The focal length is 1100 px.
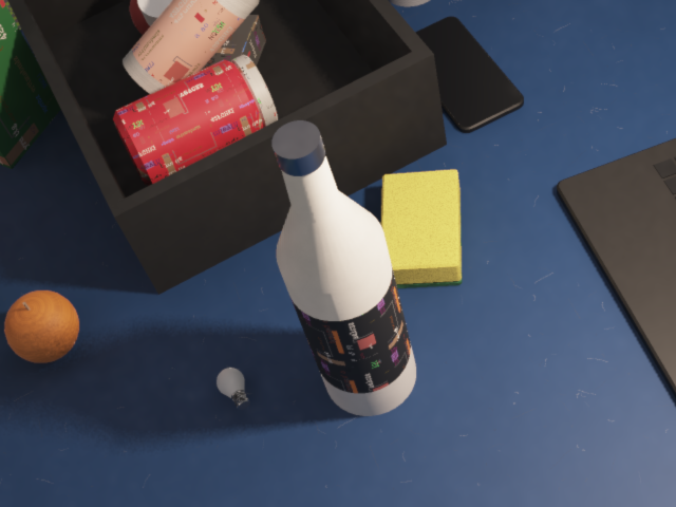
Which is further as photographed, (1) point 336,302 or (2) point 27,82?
(2) point 27,82

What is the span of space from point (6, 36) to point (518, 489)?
631mm

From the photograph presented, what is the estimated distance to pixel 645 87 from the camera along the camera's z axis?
102.8cm

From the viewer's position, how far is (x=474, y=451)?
2.805ft

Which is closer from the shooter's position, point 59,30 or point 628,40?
point 628,40

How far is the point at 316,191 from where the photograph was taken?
2.245 ft

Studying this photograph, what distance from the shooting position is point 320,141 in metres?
0.662

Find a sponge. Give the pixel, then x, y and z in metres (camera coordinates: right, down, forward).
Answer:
[423, 227], at (0.072, -0.022, 0.942)

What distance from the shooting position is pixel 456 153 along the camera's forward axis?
1023mm

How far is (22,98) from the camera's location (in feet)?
3.580

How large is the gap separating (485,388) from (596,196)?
20.0cm

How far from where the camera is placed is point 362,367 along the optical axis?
0.821 m

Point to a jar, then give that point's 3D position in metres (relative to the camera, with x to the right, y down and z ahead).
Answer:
[194, 117], at (-0.125, -0.118, 0.957)

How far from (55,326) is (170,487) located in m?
0.172

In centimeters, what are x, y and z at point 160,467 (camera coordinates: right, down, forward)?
(-14.5, 17.4, 89.3)

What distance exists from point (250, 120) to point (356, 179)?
0.363 feet

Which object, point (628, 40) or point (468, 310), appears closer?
point (468, 310)

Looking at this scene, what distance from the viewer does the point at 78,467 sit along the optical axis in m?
0.906

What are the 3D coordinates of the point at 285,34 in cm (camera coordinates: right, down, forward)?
(-5.4, -22.8, 114.7)
